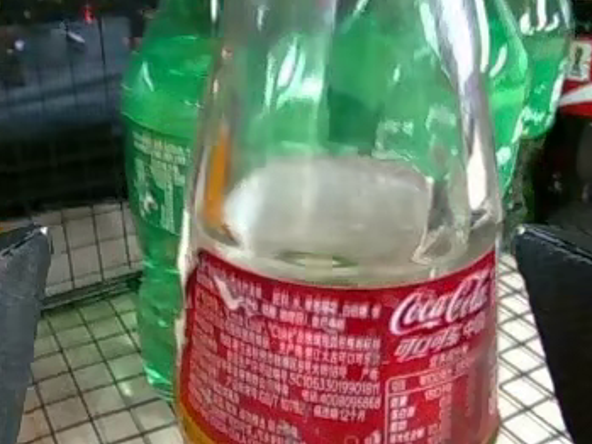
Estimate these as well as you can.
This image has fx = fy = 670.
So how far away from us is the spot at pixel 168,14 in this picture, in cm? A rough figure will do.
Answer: 18
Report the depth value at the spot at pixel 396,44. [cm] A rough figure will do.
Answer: 9
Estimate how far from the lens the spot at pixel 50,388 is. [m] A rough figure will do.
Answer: 0.23
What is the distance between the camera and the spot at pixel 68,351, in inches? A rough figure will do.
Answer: 10
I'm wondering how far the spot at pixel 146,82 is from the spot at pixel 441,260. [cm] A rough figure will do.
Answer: 11
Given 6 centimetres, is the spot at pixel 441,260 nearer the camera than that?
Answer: no
